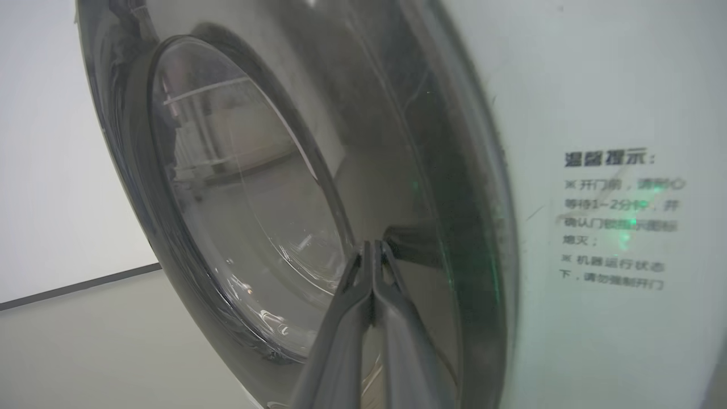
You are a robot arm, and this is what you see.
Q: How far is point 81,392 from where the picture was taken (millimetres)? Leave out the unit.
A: 701
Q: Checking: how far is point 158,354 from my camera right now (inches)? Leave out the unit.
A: 29.4
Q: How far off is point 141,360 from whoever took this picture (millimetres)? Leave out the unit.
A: 746
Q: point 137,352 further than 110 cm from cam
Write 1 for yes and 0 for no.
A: 0
